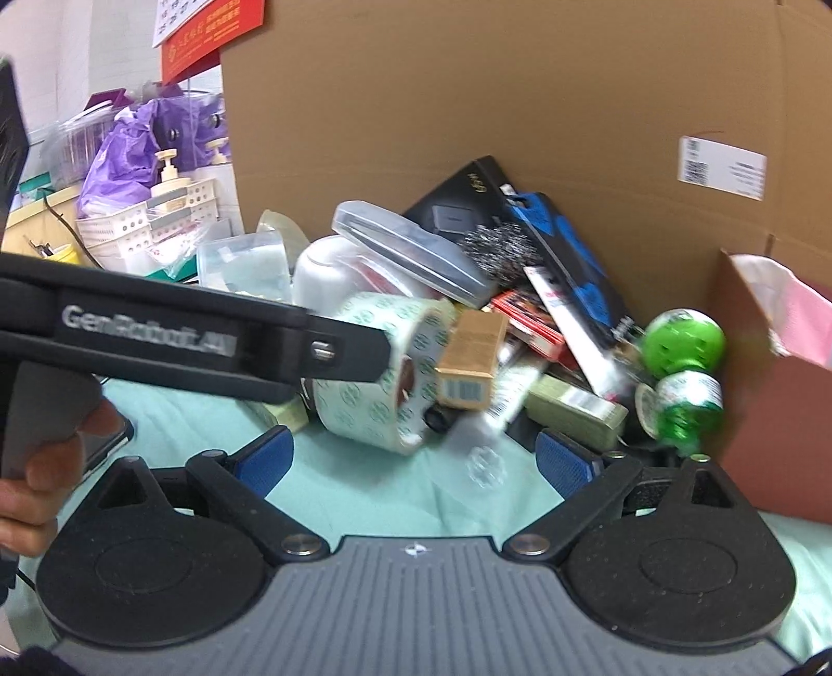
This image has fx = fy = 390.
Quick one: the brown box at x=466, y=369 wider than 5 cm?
No.
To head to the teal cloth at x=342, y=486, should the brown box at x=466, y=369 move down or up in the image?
Down.
